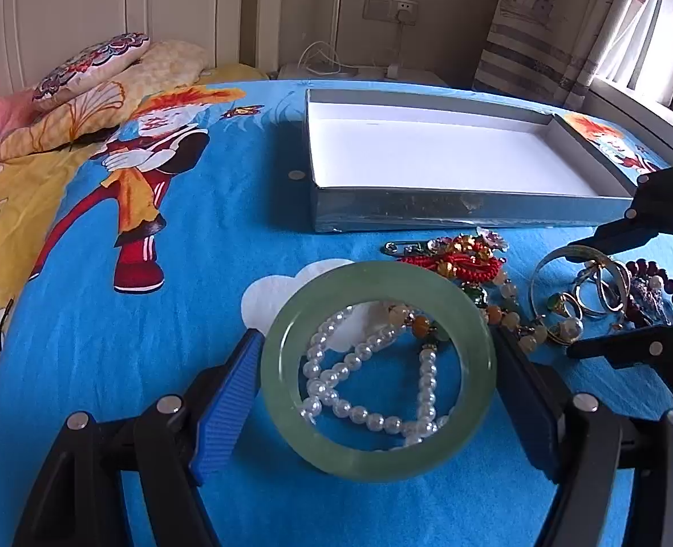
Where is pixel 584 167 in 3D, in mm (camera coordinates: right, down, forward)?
(260, -109, 291)

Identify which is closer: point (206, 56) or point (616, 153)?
point (616, 153)

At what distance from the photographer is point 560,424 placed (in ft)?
0.21

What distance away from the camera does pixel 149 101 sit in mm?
354

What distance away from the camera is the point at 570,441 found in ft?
0.20

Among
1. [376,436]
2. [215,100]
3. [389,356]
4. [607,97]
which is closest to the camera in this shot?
[376,436]

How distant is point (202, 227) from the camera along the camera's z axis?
0.21 metres

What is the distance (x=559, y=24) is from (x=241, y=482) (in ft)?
3.41

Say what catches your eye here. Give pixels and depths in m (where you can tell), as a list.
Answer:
- empty white-lined box (437, 210): 0.203 m
- pale green jade bangle (380, 467)
- pearl necklace (357, 416)

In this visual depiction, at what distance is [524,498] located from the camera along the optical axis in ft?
0.35

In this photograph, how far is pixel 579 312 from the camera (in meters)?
0.17

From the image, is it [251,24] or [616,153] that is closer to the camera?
[616,153]

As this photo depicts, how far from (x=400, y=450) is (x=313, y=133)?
0.880ft

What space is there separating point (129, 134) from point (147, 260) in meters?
0.19

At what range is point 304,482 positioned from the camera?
0.12m

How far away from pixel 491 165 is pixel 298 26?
93.4cm

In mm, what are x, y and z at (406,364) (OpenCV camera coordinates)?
(31, 41, 153)

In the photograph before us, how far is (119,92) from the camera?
606 mm
